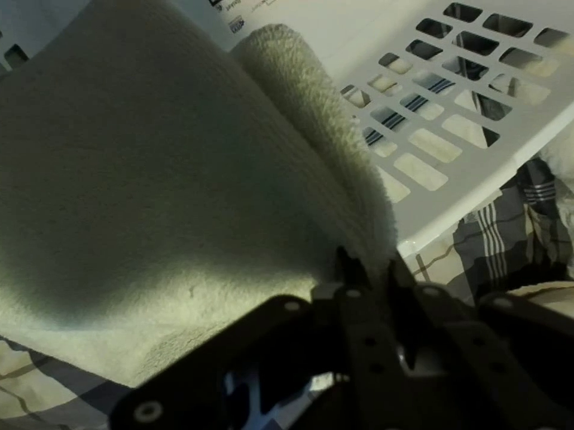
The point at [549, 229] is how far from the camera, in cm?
82.1 cm
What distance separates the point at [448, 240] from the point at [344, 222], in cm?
69.6 cm
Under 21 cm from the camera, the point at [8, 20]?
No
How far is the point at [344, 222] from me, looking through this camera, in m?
0.156 m
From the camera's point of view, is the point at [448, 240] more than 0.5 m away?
Yes
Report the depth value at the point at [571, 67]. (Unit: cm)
42.1 cm
